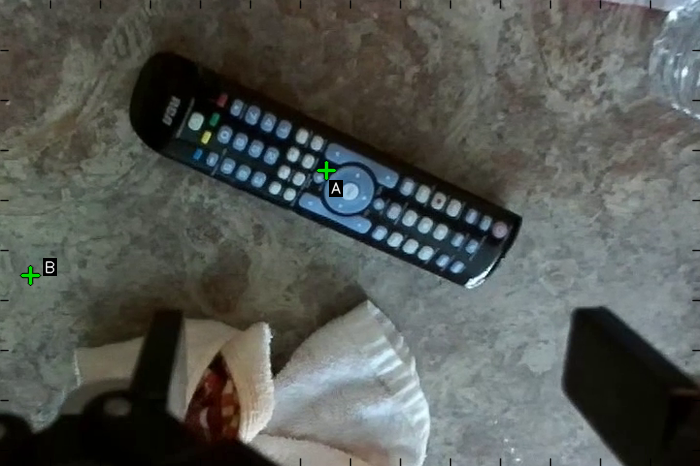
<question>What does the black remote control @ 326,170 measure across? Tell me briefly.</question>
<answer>Looks like 0.046 m.</answer>
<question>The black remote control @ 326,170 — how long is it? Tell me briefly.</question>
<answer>It comes to about 0.214 m.</answer>
